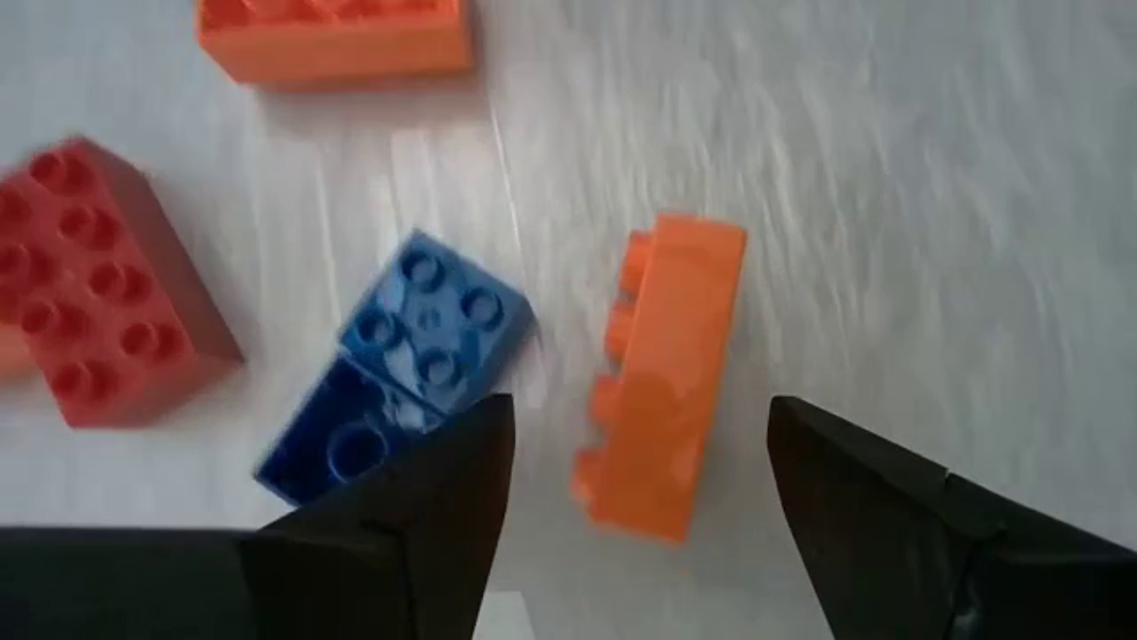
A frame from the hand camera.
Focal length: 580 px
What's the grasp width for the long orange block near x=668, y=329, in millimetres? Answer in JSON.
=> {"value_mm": 19}
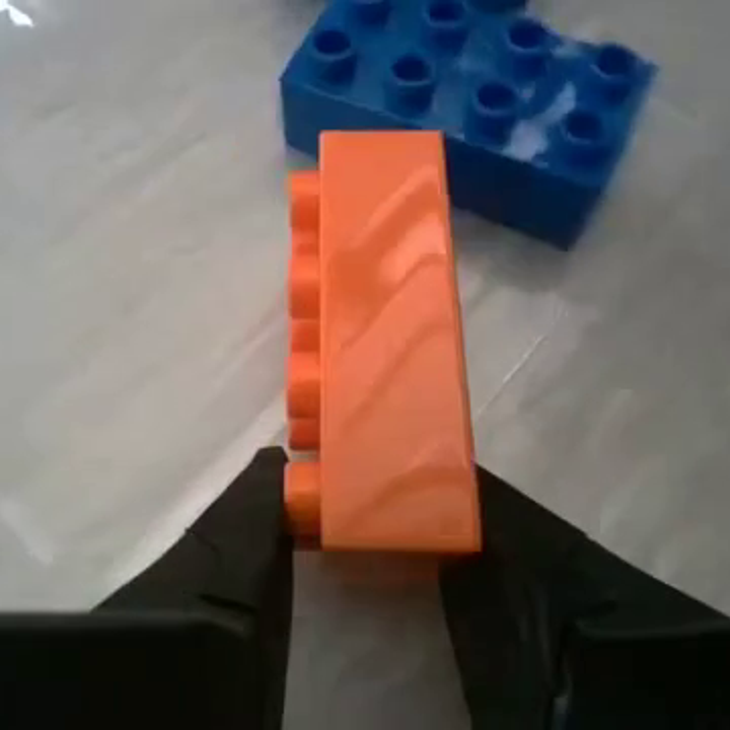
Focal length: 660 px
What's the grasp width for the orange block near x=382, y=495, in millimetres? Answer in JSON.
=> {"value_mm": 23}
